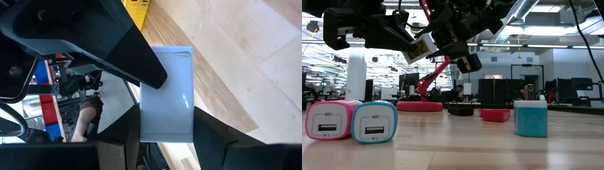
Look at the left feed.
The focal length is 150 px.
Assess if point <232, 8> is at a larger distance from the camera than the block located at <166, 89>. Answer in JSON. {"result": true}
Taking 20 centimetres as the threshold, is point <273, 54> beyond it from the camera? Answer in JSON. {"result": false}
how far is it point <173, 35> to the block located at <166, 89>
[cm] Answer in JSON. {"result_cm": 18.5}
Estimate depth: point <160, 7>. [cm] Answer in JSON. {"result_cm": 27.2}
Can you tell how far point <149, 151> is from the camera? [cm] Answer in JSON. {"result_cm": 37.0}
